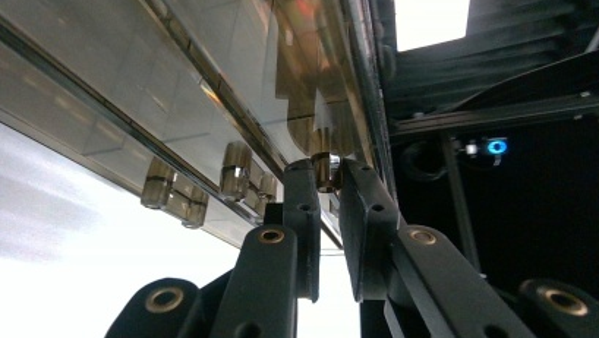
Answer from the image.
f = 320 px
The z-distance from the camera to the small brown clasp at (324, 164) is four inches.
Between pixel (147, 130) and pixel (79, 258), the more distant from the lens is pixel (79, 258).
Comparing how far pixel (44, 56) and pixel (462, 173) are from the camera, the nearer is pixel (44, 56).
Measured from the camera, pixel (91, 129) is three inches away.
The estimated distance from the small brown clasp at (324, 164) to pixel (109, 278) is four inches.
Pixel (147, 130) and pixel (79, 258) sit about three inches from each other.
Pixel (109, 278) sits five inches from the camera.
